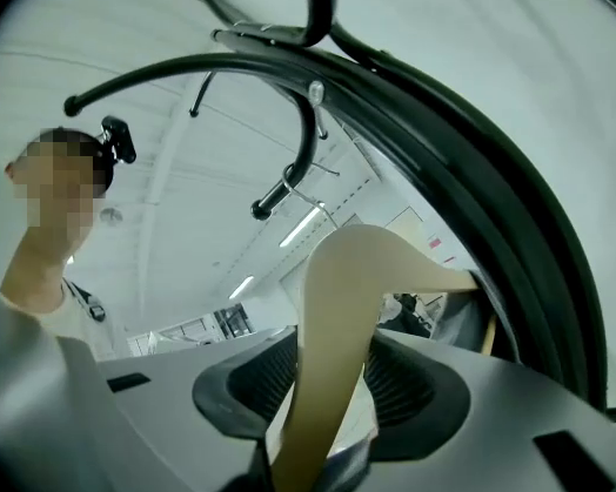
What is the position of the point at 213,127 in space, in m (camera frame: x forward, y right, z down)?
(1.264, -0.829, -1.000)

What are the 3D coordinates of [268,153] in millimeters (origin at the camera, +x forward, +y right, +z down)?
(1838, -454, -1033)

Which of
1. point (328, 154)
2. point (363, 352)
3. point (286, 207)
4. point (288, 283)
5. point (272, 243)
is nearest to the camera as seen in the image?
point (363, 352)

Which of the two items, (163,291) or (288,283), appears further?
(288,283)

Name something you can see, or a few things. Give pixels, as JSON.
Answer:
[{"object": "hanger", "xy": [341, 327]}]

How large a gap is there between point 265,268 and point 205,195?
10.320 ft

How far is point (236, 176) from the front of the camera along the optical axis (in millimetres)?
1889

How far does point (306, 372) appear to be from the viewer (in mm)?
84

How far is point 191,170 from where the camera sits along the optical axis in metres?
1.500

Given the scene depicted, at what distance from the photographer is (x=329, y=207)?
3756 millimetres

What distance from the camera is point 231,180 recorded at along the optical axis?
1.889 meters

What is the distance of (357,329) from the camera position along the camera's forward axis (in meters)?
0.088

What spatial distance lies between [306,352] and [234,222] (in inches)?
108.13

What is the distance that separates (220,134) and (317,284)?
1.809 meters

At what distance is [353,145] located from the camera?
7.022ft

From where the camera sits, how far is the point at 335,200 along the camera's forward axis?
3646 millimetres

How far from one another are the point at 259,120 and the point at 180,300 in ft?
12.978

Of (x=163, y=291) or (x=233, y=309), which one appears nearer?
(x=163, y=291)
